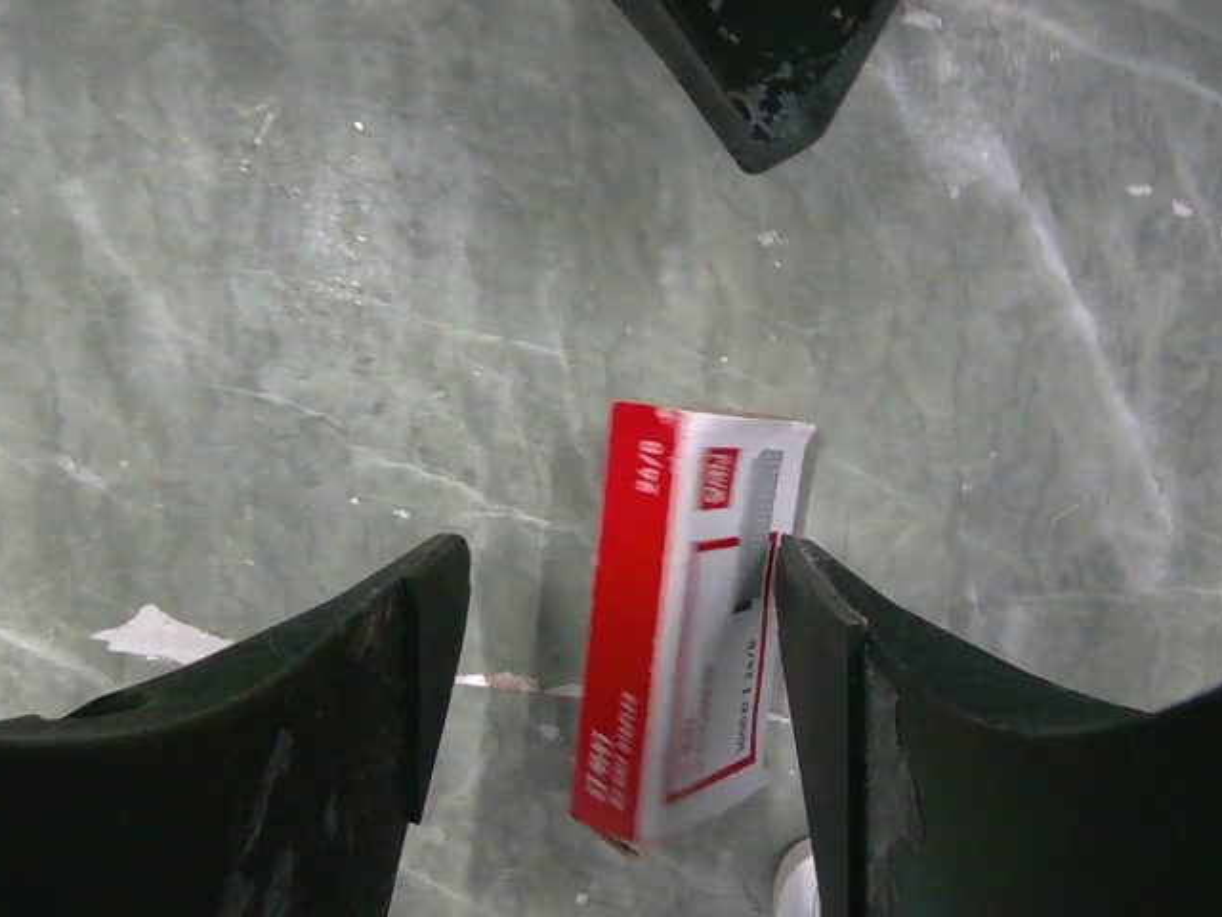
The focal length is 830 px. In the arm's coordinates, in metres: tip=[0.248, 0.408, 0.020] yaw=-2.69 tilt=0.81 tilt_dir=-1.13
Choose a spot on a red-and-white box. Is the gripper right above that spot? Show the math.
Red-and-white box: pixel (705, 469)
Spot straight below the gripper: (619, 558)
Offset right in the image ≈ 0.014 m
Offset up in the image ≈ 0.018 m
Image right, in the arm's axes = (cos(yaw), sin(yaw)) = (cos(-2.69), sin(-2.69)) = (-0.900, -0.436)
Image up, in the arm's axes = (-sin(yaw), cos(yaw)) = (0.436, -0.900)
Move = offset right × image right + offset up × image up = 0.014 × (-0.900, -0.436) + 0.018 × (0.436, -0.900) = (-0.005, -0.022) m
Target = tip + move = (0.248, 0.408) + (-0.005, -0.022) = (0.243, 0.386) m
Length of the move = √((-0.005)² + (-0.022)²) = 0.023 m
Lined up (within 0.02 m)? 0.023 ≥ 0.02, so no
